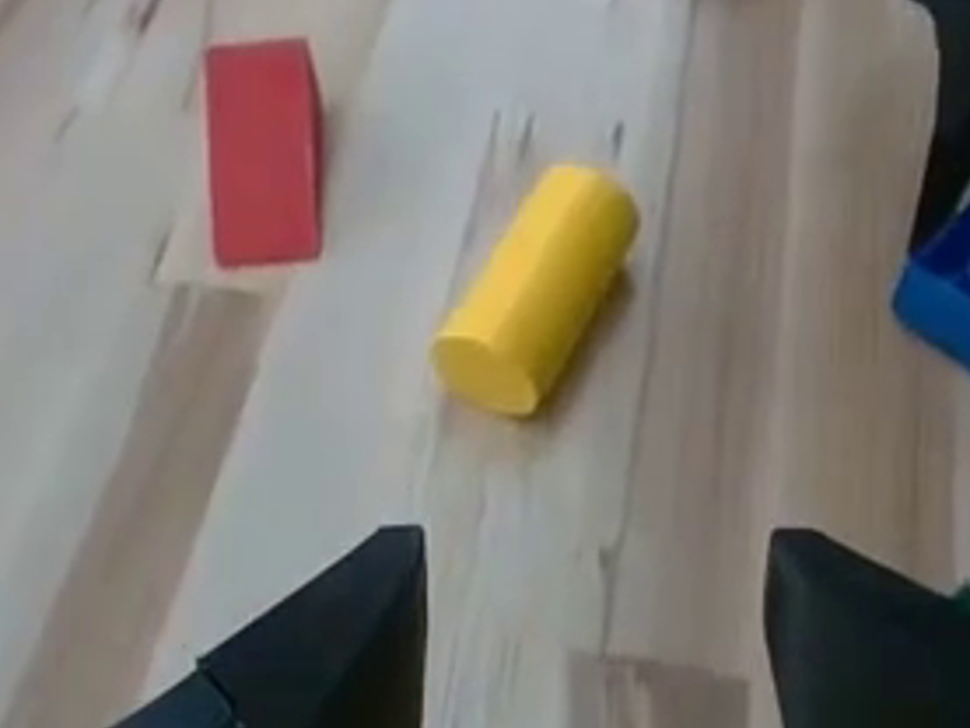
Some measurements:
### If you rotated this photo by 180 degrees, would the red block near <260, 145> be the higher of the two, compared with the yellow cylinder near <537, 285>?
no

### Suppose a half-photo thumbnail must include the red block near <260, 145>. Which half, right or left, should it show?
left

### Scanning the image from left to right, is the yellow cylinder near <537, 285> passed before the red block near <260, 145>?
no

